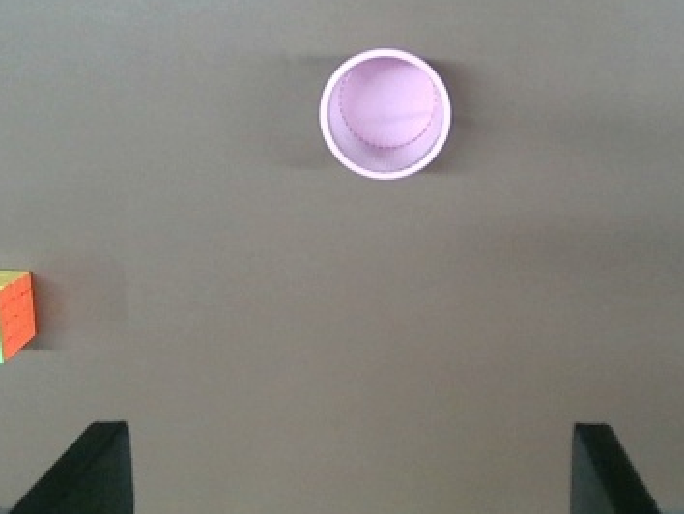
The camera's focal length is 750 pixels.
camera range to point (402, 371) (mm) ... 672
point (2, 314) observed depth (mm) ... 626
straight-line distance point (402, 371) to point (2, 314) (mm) ... 333
measured depth of point (335, 331) (mm) ... 665
depth reading for point (599, 397) (mm) ... 665
